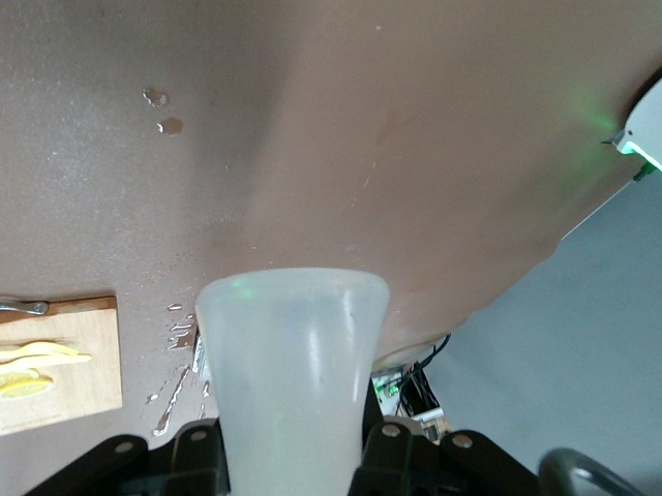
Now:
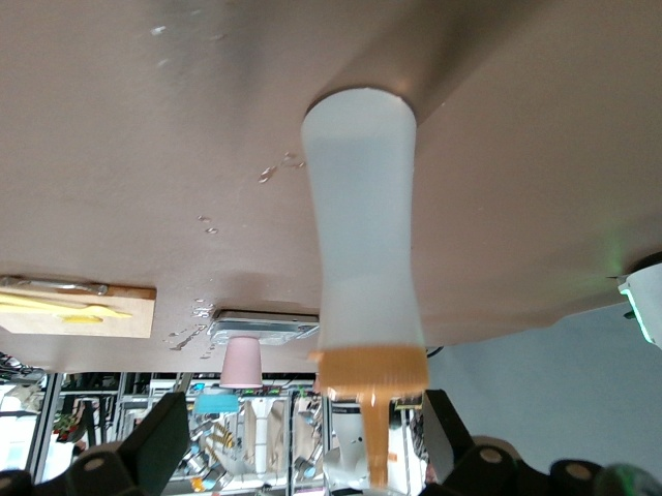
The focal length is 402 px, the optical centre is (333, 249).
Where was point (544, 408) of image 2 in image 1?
[566, 372]
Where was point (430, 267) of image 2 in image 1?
[432, 160]
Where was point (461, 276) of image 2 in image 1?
[464, 174]
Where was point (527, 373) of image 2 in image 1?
[534, 344]
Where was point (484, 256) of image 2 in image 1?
[486, 123]
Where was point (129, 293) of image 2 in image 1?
[80, 307]
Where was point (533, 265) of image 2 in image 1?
[533, 131]
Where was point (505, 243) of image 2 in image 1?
[506, 87]
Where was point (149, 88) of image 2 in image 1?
out of view
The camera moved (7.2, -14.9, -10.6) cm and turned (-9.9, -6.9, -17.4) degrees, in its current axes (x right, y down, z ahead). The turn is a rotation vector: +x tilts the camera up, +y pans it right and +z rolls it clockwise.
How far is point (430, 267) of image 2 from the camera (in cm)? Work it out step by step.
Match in image 1: (432, 160)
Lens distortion: small
Corrected for the turn = (432, 160) rotated by (9.9, 6.9, 17.4) degrees = (527, 124)
Disparity in y = 124 - 267 = -143 px
Pixels from centre = 124 - 249 = -125 px
Depth = (focal length * move down - pixels from centre * move ahead) / disparity = (402 * (-14.9) - (-125) * (-10.6)) / (-143) = (-5989.8 - 1325) / (-143) = -7314.8 / (-143) = 51.2 cm
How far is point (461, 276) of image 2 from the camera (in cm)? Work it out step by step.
Match in image 1: (464, 174)
Lens distortion: small
Corrected for the turn = (464, 174) rotated by (9.9, 6.9, 17.4) degrees = (556, 150)
Disparity in y = 150 - 276 = -126 px
Pixels from centre = 150 - 249 = -99 px
Depth = (focal length * move down - pixels from centre * move ahead) / disparity = (402 * (-14.9) - (-99) * (-10.6)) / (-126) = (-5989.8 - 1049.4) / (-126) = -7039.2 / (-126) = 55.9 cm
